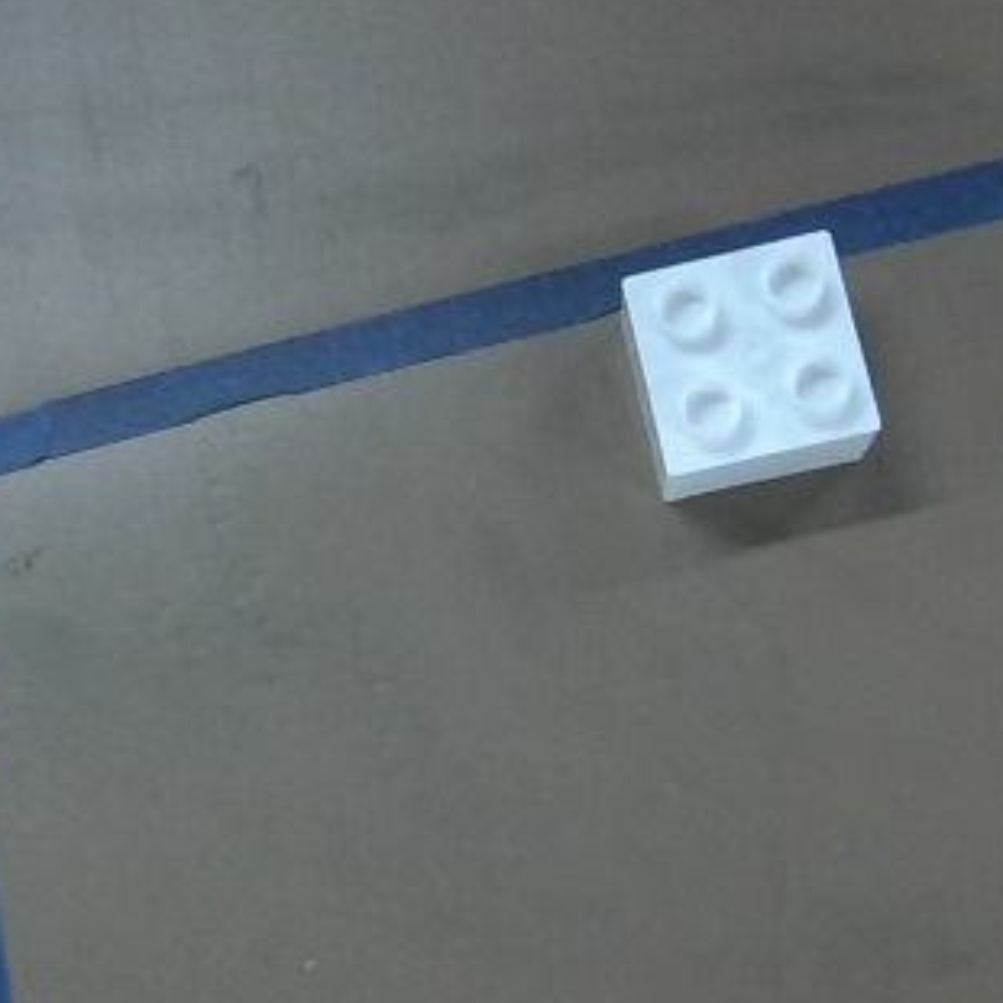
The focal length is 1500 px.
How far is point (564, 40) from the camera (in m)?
0.26
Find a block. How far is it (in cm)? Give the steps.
Location: (752, 370)
Edges: (638, 391), (859, 341)
Apparent size = √((859 - 638)² + (391 - 341)²) = 227 px
Physical size ≈ 3.3 cm
Distance from the camera = focal length × physical size / apparent size = 1500 × 3.3 / 227 = 21.8 cm
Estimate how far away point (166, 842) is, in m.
0.24
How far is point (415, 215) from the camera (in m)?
0.26
